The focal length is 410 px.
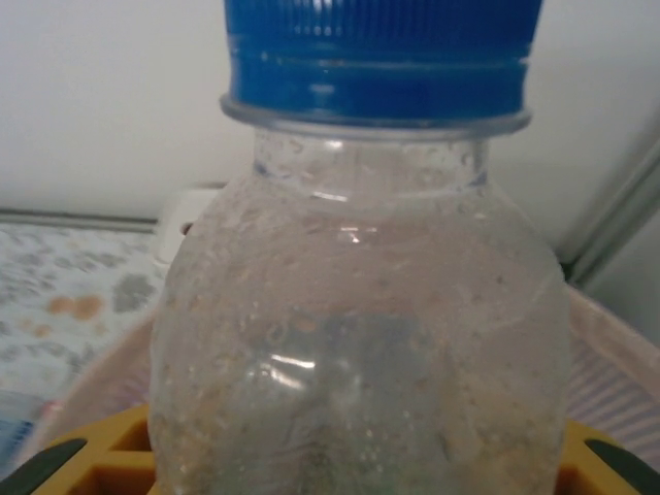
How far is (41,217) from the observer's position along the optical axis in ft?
2.14

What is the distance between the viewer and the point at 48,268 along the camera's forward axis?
574 millimetres

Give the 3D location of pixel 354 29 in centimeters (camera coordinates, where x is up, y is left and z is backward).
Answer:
(3.7, -0.4, -6.9)

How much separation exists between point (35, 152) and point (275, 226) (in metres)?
0.62

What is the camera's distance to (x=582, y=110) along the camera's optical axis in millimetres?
432

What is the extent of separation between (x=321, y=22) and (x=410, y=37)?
0.02m

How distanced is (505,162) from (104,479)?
0.53m

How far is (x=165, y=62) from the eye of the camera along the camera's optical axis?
0.43 meters

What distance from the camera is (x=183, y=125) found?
1.619ft

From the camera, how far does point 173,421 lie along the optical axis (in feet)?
0.23

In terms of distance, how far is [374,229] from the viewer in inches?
4.10

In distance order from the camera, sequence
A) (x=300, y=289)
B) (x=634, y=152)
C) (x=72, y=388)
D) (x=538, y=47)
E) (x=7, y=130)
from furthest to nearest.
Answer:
(x=7, y=130), (x=634, y=152), (x=538, y=47), (x=72, y=388), (x=300, y=289)

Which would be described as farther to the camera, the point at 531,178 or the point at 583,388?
the point at 531,178

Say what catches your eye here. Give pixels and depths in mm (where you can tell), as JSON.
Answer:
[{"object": "blue cap", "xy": [376, 52], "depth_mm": 72}, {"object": "clear bottle", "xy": [361, 340]}]

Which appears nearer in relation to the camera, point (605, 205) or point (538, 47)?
point (538, 47)

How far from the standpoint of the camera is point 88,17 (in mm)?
398

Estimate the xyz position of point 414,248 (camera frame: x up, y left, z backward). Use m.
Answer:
(0.000, -0.021, -0.105)

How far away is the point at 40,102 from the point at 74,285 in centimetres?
23.8
